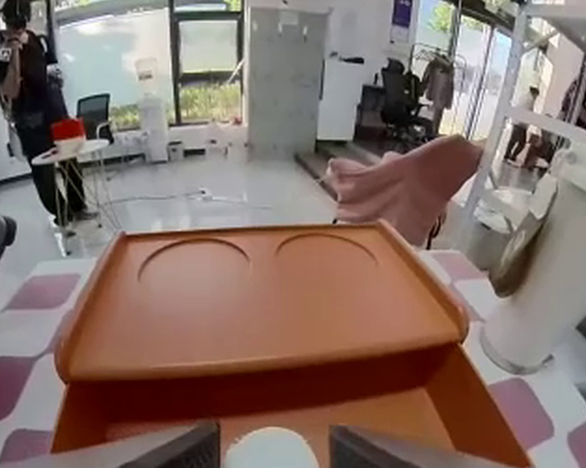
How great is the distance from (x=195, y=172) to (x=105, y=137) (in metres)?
1.195

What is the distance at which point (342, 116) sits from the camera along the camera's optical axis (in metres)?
3.695

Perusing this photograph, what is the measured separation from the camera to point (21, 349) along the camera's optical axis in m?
0.177

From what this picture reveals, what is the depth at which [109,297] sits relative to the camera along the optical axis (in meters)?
0.155

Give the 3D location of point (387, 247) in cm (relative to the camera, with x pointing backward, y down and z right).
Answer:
(-23.4, 1.0, 8.0)

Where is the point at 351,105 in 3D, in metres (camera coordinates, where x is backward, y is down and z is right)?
(-3.642, -1.709, 0.774)

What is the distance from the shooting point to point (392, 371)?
0.628 feet

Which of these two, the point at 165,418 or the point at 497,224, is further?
the point at 497,224

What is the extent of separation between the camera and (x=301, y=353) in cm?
13.5

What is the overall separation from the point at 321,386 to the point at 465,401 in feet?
0.331

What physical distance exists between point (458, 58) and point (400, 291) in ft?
18.750

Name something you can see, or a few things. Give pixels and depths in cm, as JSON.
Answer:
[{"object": "open orange box", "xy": [252, 304], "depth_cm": 16.2}]

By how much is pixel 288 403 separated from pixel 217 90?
4358mm

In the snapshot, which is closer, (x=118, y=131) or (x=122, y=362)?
(x=122, y=362)

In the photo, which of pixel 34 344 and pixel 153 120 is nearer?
pixel 34 344

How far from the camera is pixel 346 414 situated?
0.170 metres

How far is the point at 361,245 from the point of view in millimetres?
231

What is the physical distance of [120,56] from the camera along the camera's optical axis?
3.207m
